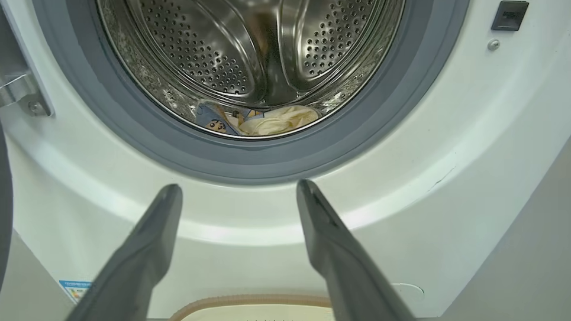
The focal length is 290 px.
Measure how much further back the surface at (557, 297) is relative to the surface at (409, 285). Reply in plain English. That's about 118 millimetres.
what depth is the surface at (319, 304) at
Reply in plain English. Somewhere near 375 millimetres.
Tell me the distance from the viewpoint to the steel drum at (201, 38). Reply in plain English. I'd say 529 millimetres.
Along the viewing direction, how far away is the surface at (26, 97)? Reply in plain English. Its depth is about 213 millimetres.
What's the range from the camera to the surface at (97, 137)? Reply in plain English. I'd say 251 millimetres.
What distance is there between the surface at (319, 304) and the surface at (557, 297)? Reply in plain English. approx 437 millimetres
